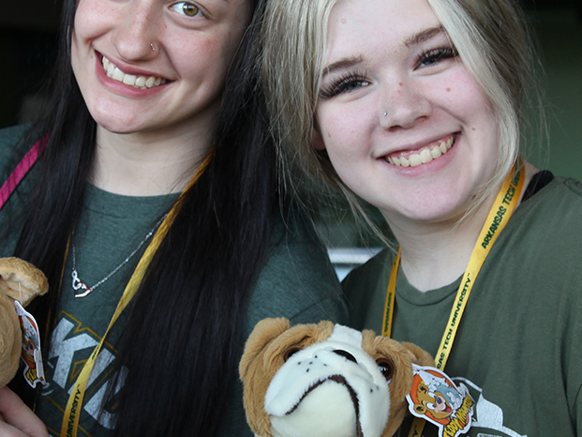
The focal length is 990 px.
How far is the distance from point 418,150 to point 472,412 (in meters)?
0.27

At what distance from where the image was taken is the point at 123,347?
3.65ft

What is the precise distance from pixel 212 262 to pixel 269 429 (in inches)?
10.8

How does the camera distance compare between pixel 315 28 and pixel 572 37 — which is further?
pixel 572 37

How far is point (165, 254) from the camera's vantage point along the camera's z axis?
1151 millimetres

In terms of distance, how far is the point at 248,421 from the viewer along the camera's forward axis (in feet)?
3.09

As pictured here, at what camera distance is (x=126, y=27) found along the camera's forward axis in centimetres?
112

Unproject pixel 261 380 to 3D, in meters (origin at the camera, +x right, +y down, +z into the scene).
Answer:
(-0.03, 0.15, 0.92)

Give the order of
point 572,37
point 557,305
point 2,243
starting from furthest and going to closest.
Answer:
point 572,37 > point 2,243 > point 557,305

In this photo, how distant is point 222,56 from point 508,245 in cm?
41

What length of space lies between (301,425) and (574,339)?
10.0 inches

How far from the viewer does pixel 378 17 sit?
101 cm

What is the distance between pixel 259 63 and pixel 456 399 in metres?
0.46

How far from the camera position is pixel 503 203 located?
1.02 metres

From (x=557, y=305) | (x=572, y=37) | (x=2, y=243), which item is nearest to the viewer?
(x=557, y=305)

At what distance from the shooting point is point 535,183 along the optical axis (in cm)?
104

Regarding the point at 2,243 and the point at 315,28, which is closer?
the point at 315,28

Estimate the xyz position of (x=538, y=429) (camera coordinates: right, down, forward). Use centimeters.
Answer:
(23, 19, 90)

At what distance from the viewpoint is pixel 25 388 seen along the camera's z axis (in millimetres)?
1070

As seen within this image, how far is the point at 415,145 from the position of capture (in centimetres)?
101

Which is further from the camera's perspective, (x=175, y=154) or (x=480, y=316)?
(x=175, y=154)

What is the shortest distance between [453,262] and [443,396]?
0.63 feet

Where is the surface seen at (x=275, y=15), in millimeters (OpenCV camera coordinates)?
(-17, -220, 1091)
